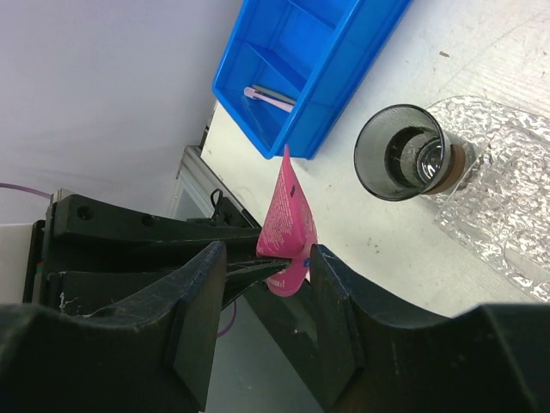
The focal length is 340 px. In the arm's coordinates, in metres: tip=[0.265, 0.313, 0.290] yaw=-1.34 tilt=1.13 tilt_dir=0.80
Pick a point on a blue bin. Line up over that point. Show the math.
Blue bin: pixel (310, 51)
Where the gripper would land: (480, 224)
Error right in the picture ≈ -0.222 m
Error up in the picture ≈ 0.245 m
Picture right, in the arm's axes = (cos(yaw), sin(yaw)) = (cos(-1.34), sin(-1.34)) = (0.229, -0.973)
Picture up, in the arm's axes = (-sin(yaw), cos(yaw)) = (0.973, 0.229)
Move = error right · picture right + error up · picture up = -0.222 · (0.229, -0.973) + 0.245 · (0.973, 0.229) = (0.188, 0.272) m
Target = tip + move = (0.265, 0.313) + (0.188, 0.272) = (0.453, 0.585) m
Distance to move = √(0.188² + 0.272²) = 0.331 m
Lined up already (within 0.02 m)? 0.331 ≥ 0.02, so no
